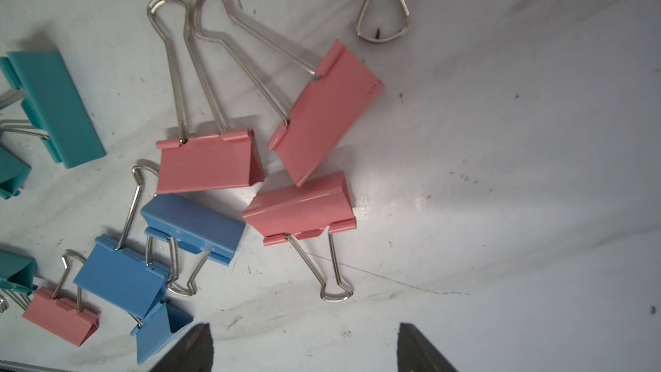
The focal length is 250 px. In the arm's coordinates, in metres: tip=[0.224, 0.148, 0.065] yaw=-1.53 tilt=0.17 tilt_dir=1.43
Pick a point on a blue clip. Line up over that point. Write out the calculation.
Blue clip: at (165, 319)
Spot straight below the gripper: (322, 248)
Gap right in the picture ≈ -0.109 m
Gap up in the picture ≈ -0.064 m
Picture right, in the arm's axes = (cos(yaw), sin(yaw)) = (cos(-1.53), sin(-1.53)) = (0.041, -0.999)
Picture up, in the arm's axes = (-sin(yaw), cos(yaw)) = (0.999, 0.041)
Move = gap right × picture right + gap up × picture up = -0.109 × (0.041, -0.999) + (-0.064) × (0.999, 0.041) = (-0.068, 0.106) m
Target = tip + move = (0.224, 0.148) + (-0.068, 0.106) = (0.156, 0.254) m
Distance to move = √((-0.068)² + 0.106²) = 0.126 m
Lined up before the move (within 0.02 m)? 0.126 ≥ 0.02, so no
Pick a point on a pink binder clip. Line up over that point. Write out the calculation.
Pink binder clip: at (344, 87)
Spot straight below the gripper: (322, 248)
Gap right in the picture ≈ 0.007 m
Gap up in the picture ≈ 0.081 m
Picture right, in the arm's axes = (cos(yaw), sin(yaw)) = (cos(-1.53), sin(-1.53)) = (0.041, -0.999)
Picture up, in the arm's axes = (-sin(yaw), cos(yaw)) = (0.999, 0.041)
Move = gap right × picture right + gap up × picture up = 0.007 × (0.041, -0.999) + 0.081 × (0.999, 0.041) = (0.081, -0.004) m
Target = tip + move = (0.224, 0.148) + (0.081, -0.004) = (0.305, 0.144) m
Distance to move = √(0.081² + (-0.004)²) = 0.081 m
Lined up before the move (within 0.02 m)? 0.081 ≥ 0.02, so no
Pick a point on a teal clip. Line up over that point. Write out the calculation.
Teal clip: at (15, 268)
Spot straight below the gripper: (322, 248)
Gap right in the picture ≈ -0.231 m
Gap up in the picture ≈ -0.041 m
Picture right, in the arm's axes = (cos(yaw), sin(yaw)) = (cos(-1.53), sin(-1.53)) = (0.041, -0.999)
Picture up, in the arm's axes = (-sin(yaw), cos(yaw)) = (0.999, 0.041)
Move = gap right × picture right + gap up × picture up = -0.231 × (0.041, -0.999) + (-0.041) × (0.999, 0.041) = (-0.050, 0.229) m
Target = tip + move = (0.224, 0.148) + (-0.050, 0.229) = (0.174, 0.377) m
Distance to move = √((-0.050)² + 0.229²) = 0.234 m
Lined up before the move (within 0.02 m)? 0.234 ≥ 0.02, so no
